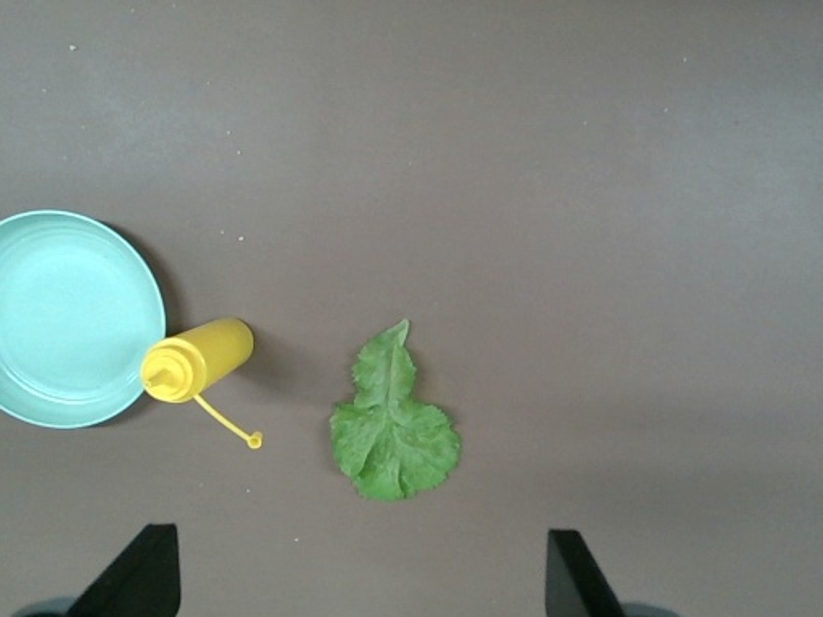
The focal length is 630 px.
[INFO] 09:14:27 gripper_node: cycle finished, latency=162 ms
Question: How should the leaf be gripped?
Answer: Gently, to avoid tearing it

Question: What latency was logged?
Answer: 162 ms

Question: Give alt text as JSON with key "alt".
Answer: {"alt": "A turquoise plate, a yellow squeeze bottle and a green leaf on a brown-grey surface"}

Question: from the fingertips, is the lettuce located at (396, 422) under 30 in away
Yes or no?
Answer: Yes.

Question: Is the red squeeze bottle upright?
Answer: The squeeze bottle is yellow, not red, and it looks tilted or lying down in this view.

